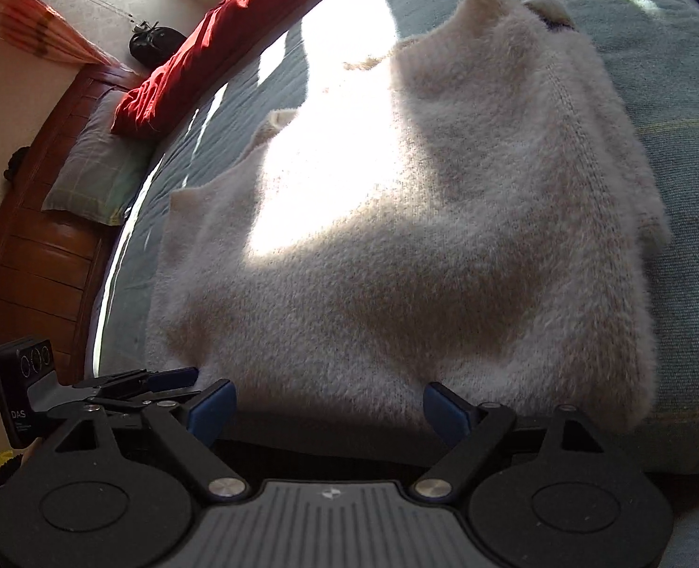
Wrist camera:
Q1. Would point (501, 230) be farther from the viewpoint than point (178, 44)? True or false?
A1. false

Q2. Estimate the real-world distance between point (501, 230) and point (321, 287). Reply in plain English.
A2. Approximately 10.0 centimeters.

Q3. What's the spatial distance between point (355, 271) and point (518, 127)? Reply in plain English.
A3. 10.9 centimeters or so.

